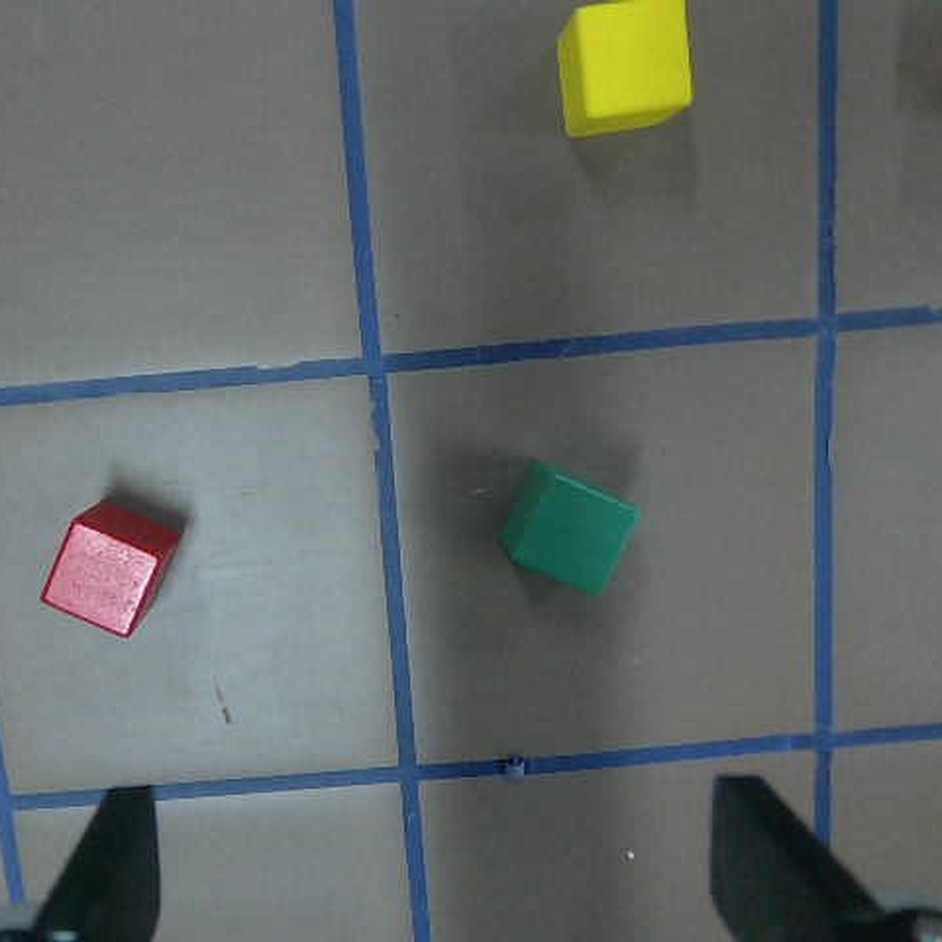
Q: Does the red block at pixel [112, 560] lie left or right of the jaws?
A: Left.
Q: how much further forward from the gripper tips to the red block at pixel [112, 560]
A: 11.7 inches.
